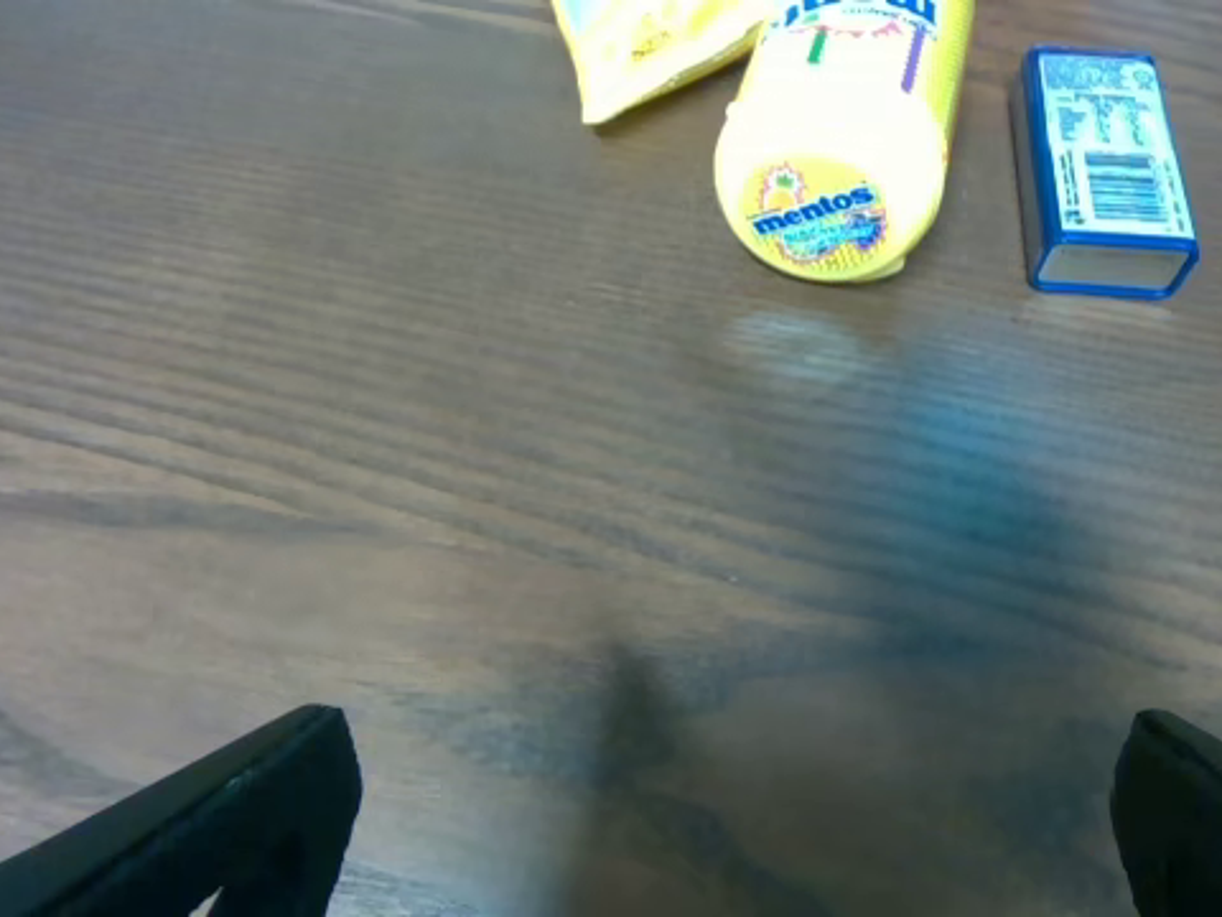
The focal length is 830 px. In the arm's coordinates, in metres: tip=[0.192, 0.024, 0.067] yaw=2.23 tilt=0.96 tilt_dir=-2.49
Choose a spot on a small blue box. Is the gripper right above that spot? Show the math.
Small blue box: pixel (1106, 174)
Where the gripper would land: (719, 822)
Gap right in the picture ~ 0.101 m
Gap up in the picture ~ 0.157 m
Picture right, in the arm's axes = (cos(yaw), sin(yaw)) = (cos(2.23), sin(2.23)) = (-0.612, 0.790)
Picture up, in the arm's axes = (-sin(yaw), cos(yaw)) = (-0.790, -0.612)
Move = gap right * picture right + gap up * picture up = 0.101 * (-0.612, 0.790) + 0.157 * (-0.790, -0.612) = (-0.186, -0.016) m
Target = tip + move = (0.192, 0.024) + (-0.186, -0.016) = (0.006, 0.008) m
Distance to move = sqrt((-0.186)**2 + (-0.016)**2) = 0.187 m
Lined up (within 0.02 m)? 0.187 >= 0.02, so no
